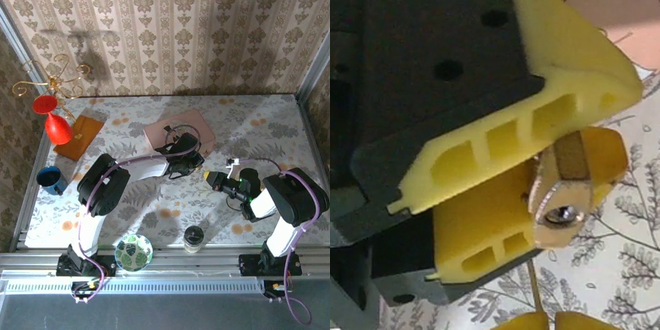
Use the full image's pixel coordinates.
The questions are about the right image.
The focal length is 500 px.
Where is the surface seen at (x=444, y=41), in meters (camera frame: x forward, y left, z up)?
(0.100, 0.010, 0.025)

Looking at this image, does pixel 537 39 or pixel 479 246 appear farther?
pixel 479 246

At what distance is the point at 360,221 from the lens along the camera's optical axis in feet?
0.322

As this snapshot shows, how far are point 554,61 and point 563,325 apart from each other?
49mm

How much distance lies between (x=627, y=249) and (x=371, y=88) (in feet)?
0.354

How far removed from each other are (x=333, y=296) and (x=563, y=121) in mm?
65

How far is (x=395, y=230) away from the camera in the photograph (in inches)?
5.22

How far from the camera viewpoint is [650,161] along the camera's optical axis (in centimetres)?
17.1

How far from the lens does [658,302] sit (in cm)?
14.7

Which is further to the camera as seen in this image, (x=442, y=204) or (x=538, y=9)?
(x=442, y=204)

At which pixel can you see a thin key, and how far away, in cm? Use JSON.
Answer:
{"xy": [534, 290], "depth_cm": 20.1}

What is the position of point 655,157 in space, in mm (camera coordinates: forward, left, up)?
(170, -56, 2)

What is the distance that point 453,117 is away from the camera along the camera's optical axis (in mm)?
90

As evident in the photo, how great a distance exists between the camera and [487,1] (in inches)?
4.18

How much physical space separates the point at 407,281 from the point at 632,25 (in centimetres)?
10.6

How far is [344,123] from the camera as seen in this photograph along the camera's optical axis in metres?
0.100

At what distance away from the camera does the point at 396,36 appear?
0.334 ft

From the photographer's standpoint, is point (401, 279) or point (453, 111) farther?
point (401, 279)

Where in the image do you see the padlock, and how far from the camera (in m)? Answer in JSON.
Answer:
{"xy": [566, 192], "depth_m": 0.109}
